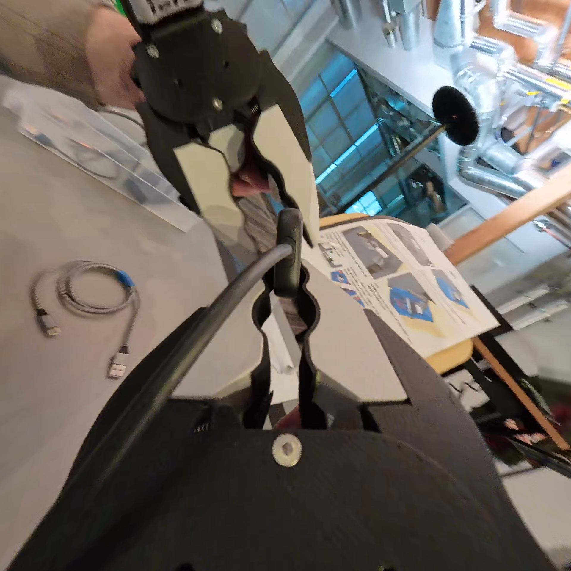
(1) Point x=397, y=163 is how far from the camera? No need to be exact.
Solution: Around 167cm.
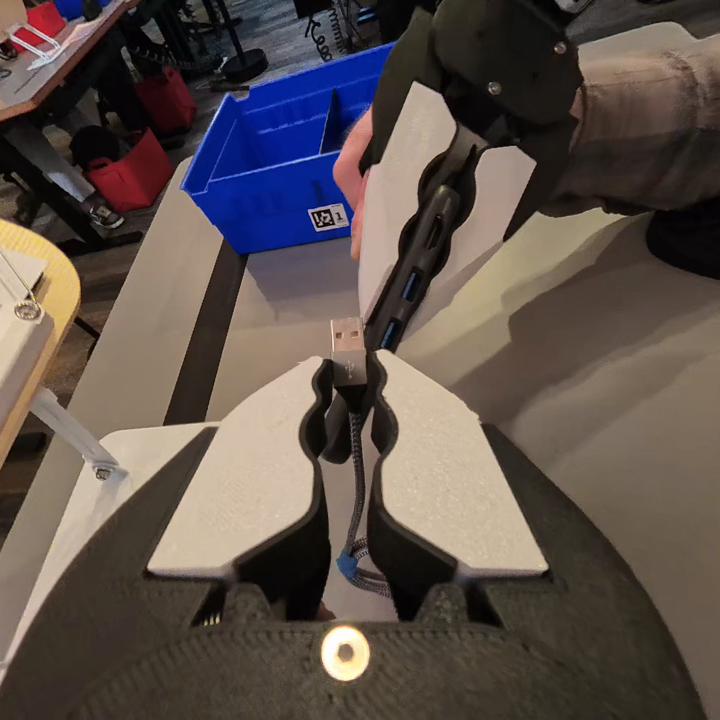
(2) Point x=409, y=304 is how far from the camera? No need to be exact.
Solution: Around 15cm.
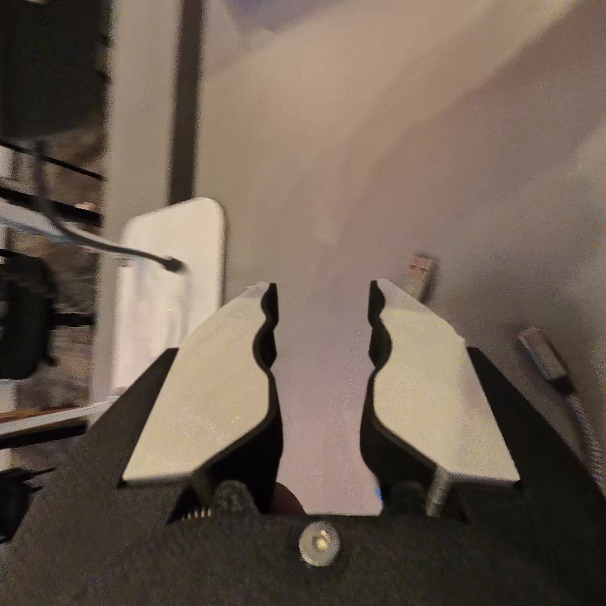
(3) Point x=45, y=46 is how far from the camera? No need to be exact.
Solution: Around 10cm.
